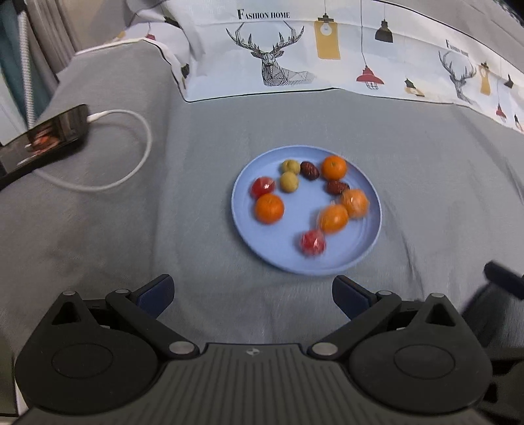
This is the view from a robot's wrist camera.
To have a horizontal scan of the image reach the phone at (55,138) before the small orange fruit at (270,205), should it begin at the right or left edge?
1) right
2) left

2

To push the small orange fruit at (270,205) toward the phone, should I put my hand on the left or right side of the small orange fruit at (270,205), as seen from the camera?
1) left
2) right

2

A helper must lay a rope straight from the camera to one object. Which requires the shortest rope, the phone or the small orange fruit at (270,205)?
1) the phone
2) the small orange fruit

1

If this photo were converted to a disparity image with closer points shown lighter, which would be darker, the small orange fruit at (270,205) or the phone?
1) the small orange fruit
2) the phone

1

